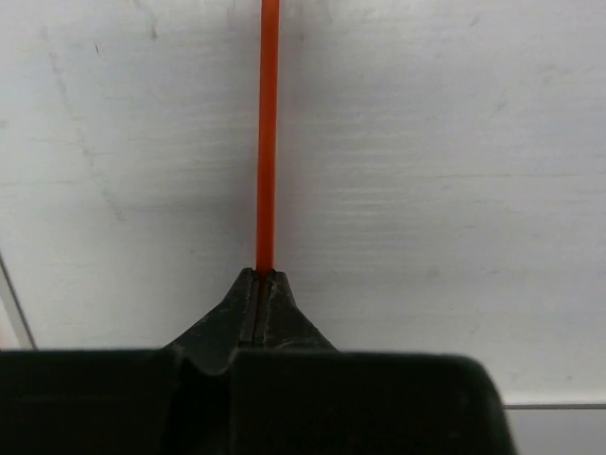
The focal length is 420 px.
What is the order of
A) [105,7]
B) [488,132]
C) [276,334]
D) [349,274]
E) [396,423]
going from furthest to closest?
[349,274]
[488,132]
[105,7]
[276,334]
[396,423]

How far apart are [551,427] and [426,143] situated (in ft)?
0.511

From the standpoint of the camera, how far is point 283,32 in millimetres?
124

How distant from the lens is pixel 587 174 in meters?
0.148

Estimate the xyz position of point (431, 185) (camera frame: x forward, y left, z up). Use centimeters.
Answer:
(14.8, -4.5, 1.4)

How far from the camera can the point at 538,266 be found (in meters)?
0.165

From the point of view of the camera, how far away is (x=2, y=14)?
11.7cm

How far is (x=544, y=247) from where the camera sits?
0.161 metres

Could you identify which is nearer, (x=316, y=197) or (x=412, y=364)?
(x=412, y=364)

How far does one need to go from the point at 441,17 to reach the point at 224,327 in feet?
0.350

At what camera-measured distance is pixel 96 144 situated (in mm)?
135

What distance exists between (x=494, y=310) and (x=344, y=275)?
65mm

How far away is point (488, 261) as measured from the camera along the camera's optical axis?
0.162m

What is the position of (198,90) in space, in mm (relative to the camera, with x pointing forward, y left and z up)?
(130, 33, 43)

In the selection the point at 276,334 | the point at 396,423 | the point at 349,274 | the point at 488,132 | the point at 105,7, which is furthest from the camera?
the point at 349,274

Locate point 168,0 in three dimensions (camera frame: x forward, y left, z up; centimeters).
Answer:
(11.8, 3.9, 6.5)

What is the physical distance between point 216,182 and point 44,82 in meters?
0.062

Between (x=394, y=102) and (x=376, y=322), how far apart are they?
0.088 m

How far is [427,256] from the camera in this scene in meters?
0.160

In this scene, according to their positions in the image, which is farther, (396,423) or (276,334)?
(276,334)

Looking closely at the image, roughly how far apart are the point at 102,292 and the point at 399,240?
11.7 centimetres

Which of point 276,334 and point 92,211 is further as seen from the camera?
point 92,211

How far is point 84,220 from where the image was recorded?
0.147 metres
